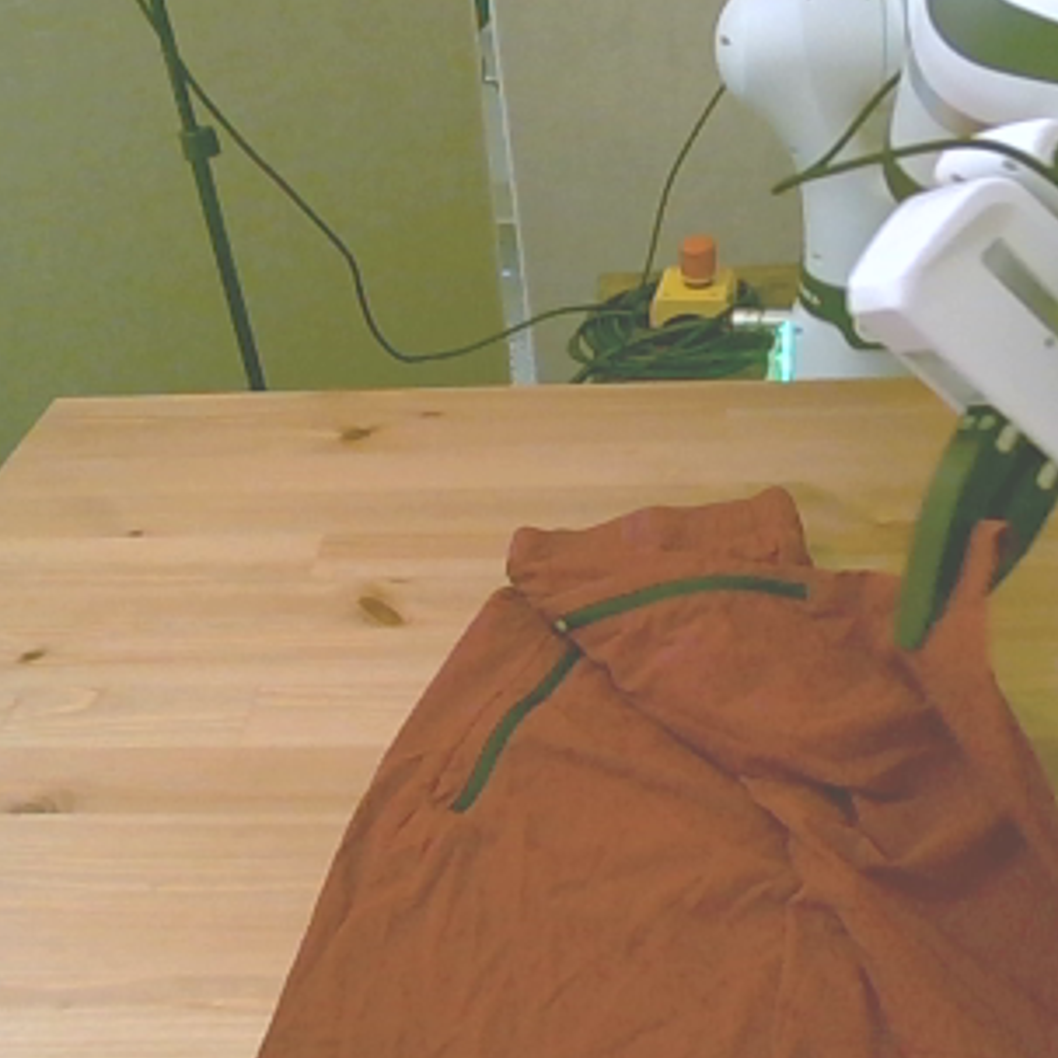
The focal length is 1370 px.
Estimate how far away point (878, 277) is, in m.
0.55
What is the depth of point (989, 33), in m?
0.59
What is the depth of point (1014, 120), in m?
0.61
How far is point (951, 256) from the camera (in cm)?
54.5
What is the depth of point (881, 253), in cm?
56.1
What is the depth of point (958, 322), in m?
0.55
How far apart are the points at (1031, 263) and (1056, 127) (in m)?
0.08
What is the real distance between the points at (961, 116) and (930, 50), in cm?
3.4
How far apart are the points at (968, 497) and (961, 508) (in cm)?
0.6
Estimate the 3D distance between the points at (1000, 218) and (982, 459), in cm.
9.8
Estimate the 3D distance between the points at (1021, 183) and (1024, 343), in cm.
6.5
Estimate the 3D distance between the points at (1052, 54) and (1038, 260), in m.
0.09
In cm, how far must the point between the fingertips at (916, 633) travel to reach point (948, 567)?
3.1
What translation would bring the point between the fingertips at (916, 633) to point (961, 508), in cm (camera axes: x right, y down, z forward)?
1.8, -5.2, -0.5
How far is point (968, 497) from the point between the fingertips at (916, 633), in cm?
6.0
